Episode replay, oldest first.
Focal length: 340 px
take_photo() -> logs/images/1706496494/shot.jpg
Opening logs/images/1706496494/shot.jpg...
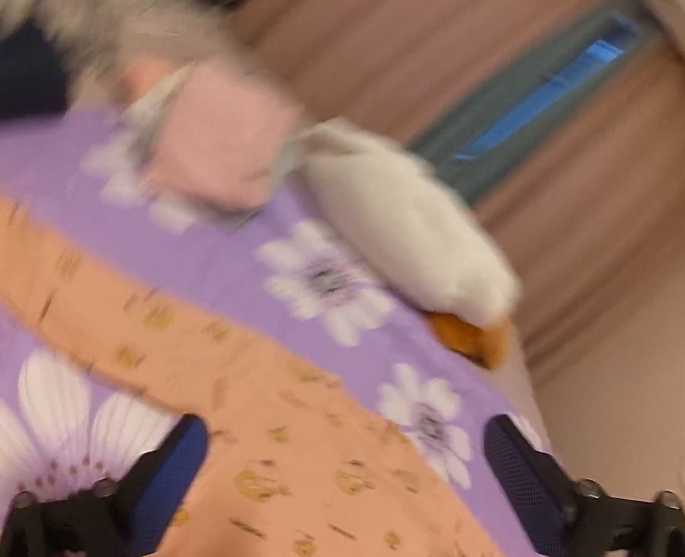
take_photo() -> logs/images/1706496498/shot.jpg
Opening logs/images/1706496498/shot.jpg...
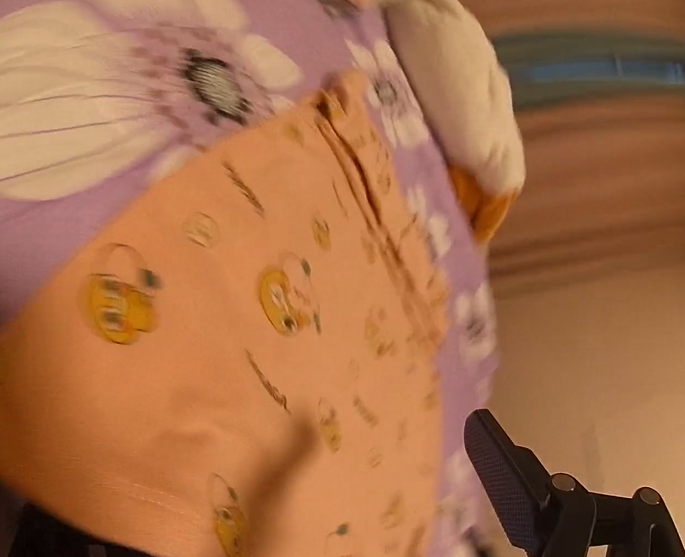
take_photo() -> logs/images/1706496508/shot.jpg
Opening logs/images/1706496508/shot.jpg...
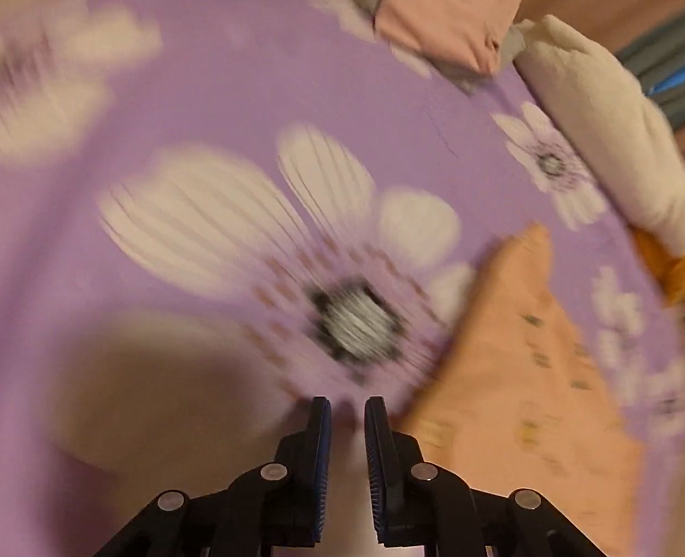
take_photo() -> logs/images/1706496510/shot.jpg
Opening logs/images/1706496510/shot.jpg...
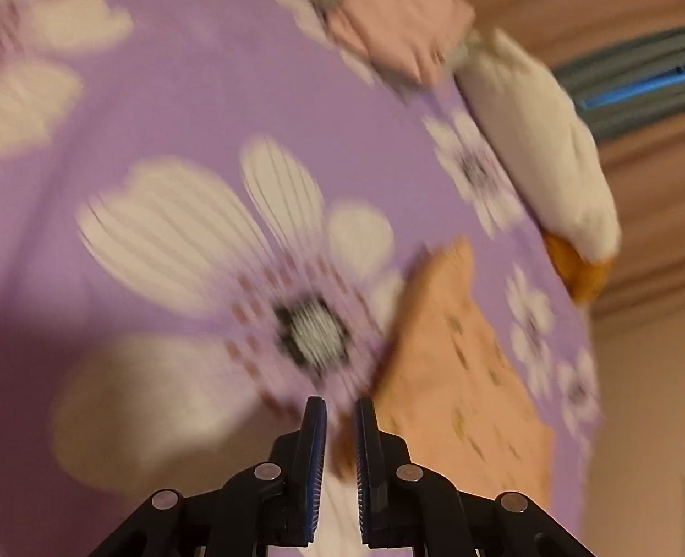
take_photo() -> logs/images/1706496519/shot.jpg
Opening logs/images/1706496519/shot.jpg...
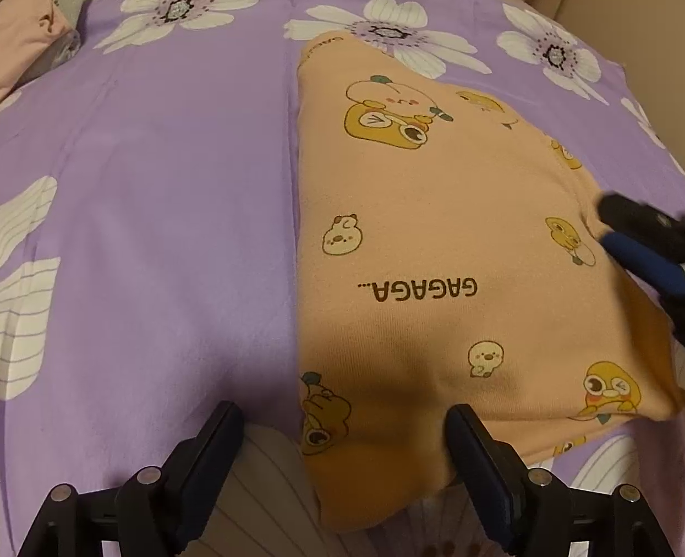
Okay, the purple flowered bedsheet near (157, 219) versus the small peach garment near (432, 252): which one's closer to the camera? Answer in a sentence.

Comparing the purple flowered bedsheet near (157, 219) and the small peach garment near (432, 252), the smaller distance from the camera belongs to the small peach garment.

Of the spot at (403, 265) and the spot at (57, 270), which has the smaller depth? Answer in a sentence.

Between the spot at (403, 265) and the spot at (57, 270), the one more in the foreground is the spot at (403, 265).

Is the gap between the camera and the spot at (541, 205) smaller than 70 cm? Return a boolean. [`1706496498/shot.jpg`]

False

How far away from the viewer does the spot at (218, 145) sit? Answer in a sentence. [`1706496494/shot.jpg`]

Measured from the camera, the spot at (218, 145) is 46.6 cm away.

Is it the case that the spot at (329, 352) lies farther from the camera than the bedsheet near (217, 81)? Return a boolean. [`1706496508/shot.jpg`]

False

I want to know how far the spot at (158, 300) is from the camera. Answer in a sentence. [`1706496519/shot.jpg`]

As far as I can tell, the spot at (158, 300) is 11.8 cm from the camera.

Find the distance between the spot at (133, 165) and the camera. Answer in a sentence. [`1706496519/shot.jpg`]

The z-distance from the camera to the spot at (133, 165) is 15.8 cm.

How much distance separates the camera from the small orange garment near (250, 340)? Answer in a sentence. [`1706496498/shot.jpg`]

Seen from the camera, the small orange garment near (250, 340) lies at a depth of 12.8 cm.

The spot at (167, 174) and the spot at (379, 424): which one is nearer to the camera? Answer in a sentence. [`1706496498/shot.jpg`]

Of the spot at (167, 174) and the spot at (379, 424), the camera is closer to the spot at (167, 174).

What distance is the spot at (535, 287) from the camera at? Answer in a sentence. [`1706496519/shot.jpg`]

From the lens, the spot at (535, 287) is about 10.5 cm away.

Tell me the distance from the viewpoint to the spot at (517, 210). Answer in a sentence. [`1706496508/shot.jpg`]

The camera sees the spot at (517, 210) at a depth of 33.7 cm.

